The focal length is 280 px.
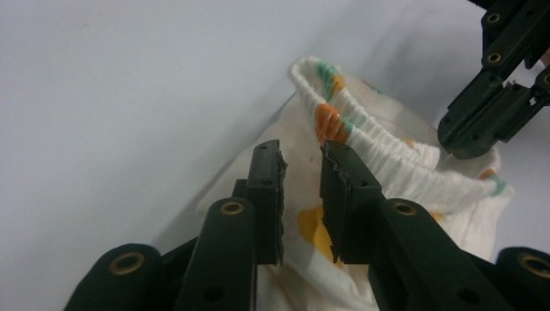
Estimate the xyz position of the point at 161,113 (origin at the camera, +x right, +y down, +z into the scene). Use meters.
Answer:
(-0.066, -0.025, 0.164)

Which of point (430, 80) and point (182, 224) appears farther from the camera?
point (430, 80)

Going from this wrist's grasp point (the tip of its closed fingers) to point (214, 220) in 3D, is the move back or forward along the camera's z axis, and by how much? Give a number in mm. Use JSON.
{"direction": "back", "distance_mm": 47}

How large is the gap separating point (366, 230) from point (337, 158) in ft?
0.08

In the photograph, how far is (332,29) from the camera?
0.24 metres

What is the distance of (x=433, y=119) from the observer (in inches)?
8.27

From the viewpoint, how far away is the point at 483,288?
0.05 meters

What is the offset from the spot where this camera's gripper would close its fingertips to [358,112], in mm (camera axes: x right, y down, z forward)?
(25, -25, 3)

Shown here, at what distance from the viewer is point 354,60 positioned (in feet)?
0.73

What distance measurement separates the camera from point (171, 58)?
7.30 inches

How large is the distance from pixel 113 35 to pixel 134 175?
0.345 ft

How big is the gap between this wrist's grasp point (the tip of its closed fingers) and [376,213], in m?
0.04

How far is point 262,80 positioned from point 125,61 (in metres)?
0.09

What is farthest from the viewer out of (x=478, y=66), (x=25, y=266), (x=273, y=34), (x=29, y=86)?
(x=478, y=66)

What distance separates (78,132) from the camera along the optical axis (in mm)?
148

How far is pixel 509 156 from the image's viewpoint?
211 mm

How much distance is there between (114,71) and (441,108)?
9.21 inches

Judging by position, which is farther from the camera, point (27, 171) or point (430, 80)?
point (430, 80)

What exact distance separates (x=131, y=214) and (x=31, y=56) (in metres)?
0.12

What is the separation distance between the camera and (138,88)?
0.17 metres

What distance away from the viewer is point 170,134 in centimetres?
15.9

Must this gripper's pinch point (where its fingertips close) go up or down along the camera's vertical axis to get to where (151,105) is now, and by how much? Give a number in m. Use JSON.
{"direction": "up", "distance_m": 0.037}

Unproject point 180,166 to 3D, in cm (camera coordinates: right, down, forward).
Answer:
(-5.0, 0.6, 15.1)

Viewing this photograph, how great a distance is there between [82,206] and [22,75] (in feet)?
0.30

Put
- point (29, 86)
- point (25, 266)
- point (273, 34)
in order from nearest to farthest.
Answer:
point (25, 266) → point (29, 86) → point (273, 34)

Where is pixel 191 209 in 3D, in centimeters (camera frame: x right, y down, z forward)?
(-4.2, 2.7, 14.1)

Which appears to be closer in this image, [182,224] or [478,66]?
[182,224]
